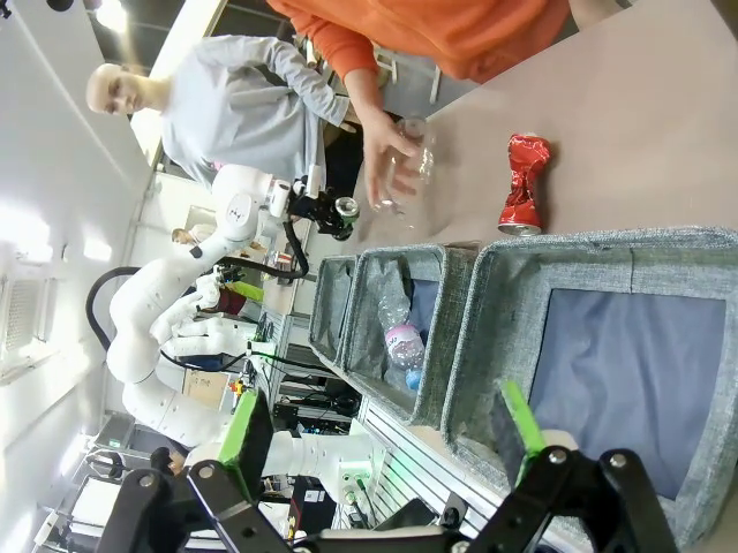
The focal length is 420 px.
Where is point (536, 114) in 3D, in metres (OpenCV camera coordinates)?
(0.228, -0.232, 0.503)

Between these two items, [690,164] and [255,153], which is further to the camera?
[255,153]

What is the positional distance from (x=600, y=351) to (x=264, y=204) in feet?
2.512

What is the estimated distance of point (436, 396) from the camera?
463mm

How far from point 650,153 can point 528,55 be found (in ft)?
1.195

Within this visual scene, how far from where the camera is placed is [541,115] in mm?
494

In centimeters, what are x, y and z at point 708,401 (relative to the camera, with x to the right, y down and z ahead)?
(25.4, 8.8, 22.8)

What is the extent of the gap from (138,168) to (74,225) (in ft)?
5.245

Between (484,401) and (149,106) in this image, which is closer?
(484,401)

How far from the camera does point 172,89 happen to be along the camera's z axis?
1.018m

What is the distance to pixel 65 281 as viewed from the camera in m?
2.896

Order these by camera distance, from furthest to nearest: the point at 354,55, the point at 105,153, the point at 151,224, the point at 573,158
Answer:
the point at 151,224 → the point at 105,153 → the point at 354,55 → the point at 573,158

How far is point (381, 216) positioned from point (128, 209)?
438.4 cm

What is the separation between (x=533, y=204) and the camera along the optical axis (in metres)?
0.440

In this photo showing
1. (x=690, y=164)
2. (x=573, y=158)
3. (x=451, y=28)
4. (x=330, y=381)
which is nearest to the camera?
(x=690, y=164)

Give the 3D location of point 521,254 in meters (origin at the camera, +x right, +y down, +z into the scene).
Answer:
(0.154, -0.031, 0.400)

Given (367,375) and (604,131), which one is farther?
(367,375)

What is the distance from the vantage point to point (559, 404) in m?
0.374

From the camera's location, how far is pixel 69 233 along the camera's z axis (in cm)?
283.9

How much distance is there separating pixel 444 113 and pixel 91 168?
3.493m

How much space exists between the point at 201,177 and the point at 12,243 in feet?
6.423

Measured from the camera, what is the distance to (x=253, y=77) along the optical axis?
41.66 inches

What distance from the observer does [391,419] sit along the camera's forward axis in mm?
987
